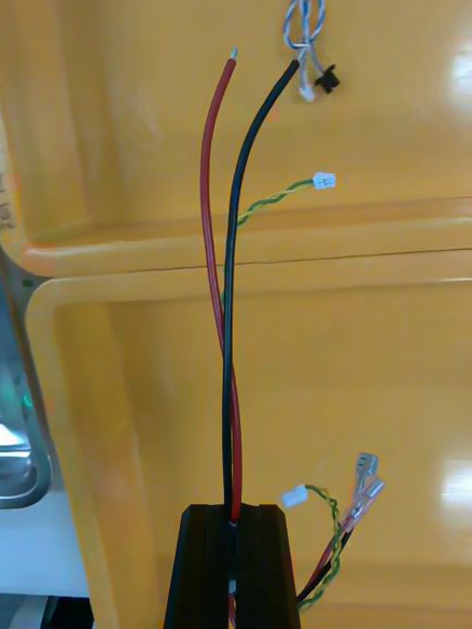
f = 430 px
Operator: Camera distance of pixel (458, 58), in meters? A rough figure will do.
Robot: 0.23
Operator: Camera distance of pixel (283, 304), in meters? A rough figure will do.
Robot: 0.27
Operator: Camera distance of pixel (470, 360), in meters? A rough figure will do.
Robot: 0.27
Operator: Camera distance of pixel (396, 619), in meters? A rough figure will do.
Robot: 0.33
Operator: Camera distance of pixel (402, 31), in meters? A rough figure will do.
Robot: 0.23
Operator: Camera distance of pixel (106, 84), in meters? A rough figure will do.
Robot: 0.25
